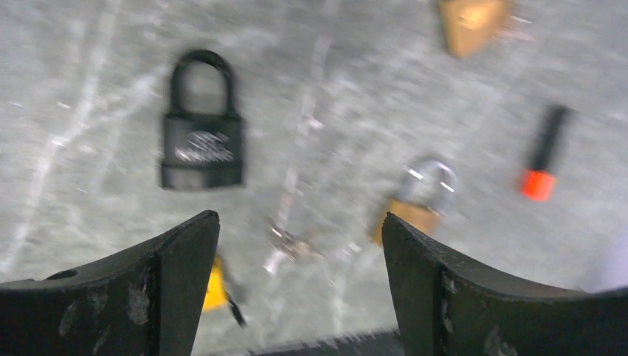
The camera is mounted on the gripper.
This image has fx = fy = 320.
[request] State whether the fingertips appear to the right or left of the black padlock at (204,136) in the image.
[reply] right
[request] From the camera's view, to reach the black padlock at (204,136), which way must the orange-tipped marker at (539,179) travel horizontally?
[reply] left
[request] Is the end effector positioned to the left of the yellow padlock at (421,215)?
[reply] yes
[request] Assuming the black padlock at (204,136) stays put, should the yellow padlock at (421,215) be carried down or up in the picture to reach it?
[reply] up
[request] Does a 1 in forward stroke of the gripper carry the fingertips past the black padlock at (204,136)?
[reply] no
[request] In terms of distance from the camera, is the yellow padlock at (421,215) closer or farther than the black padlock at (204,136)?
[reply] farther
